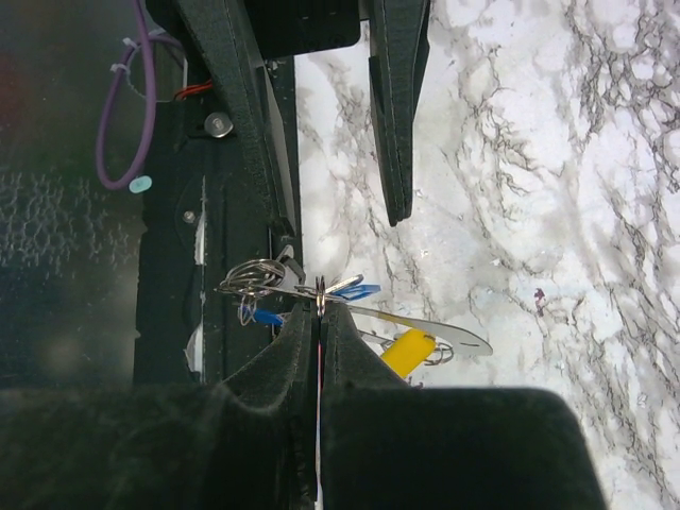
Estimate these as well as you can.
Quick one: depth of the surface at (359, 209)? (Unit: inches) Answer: I'd say 15.7 inches.
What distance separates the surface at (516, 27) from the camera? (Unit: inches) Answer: It's roughly 17.6 inches from the lens.
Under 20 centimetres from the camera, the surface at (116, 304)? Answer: no
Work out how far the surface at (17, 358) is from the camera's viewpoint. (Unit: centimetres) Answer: Approximately 37.6 centimetres.
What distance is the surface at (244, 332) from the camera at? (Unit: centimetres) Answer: Maybe 37.4 centimetres.
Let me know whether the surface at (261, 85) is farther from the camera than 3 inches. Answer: yes
